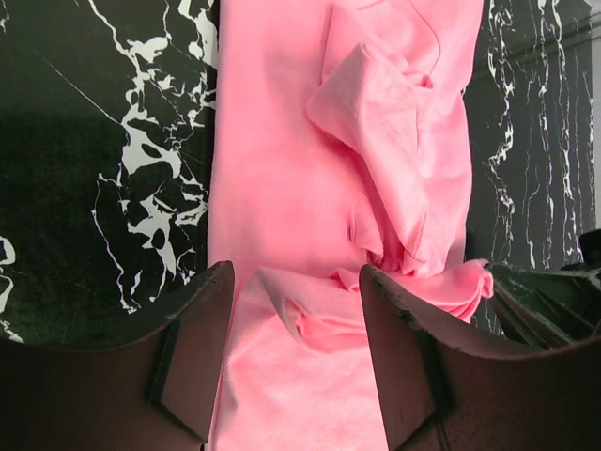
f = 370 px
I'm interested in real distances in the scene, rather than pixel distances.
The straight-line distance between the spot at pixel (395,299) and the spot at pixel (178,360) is six centimetres.
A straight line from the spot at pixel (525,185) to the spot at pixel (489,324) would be sixteen centimetres long.
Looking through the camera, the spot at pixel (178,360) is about nine centimetres away.
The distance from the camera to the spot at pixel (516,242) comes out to thirty-nine centimetres.
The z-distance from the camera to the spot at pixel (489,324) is thirty-five centimetres.
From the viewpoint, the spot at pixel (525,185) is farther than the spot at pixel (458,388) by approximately thirty-four centimetres.
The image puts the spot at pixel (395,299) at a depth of eleven centimetres.
